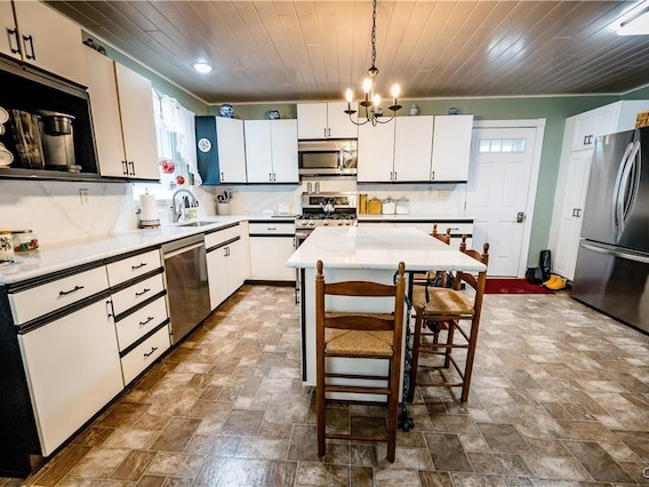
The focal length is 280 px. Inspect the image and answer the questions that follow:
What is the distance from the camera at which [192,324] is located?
261 centimetres

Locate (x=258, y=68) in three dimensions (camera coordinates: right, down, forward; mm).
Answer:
(-675, -1801, 2908)

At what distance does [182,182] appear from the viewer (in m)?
3.37

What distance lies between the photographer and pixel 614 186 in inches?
112

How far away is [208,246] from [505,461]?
9.14ft

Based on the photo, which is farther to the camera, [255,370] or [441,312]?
[255,370]

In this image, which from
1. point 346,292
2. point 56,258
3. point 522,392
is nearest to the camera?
point 346,292

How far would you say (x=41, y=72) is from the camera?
5.13ft

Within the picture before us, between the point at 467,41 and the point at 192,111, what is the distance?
3.26 meters

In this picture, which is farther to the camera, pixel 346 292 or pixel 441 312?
pixel 441 312

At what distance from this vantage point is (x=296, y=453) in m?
1.47

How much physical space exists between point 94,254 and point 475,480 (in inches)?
89.6

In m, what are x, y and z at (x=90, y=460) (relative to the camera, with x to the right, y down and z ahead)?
(-1.18, 1.09, 1.43)

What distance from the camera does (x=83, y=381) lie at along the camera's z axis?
5.02ft

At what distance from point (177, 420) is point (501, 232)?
4.56 meters

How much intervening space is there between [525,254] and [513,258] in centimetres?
16

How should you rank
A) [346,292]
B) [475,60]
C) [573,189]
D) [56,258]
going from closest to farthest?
1. [346,292]
2. [56,258]
3. [475,60]
4. [573,189]

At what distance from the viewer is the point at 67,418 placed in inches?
57.2

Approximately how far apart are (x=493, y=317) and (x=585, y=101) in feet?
11.0

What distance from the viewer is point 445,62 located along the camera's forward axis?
9.23ft

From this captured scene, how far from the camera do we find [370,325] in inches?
49.9

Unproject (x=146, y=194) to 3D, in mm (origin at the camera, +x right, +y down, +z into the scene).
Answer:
(-1653, -453, 2631)

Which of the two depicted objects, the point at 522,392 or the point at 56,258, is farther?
the point at 522,392
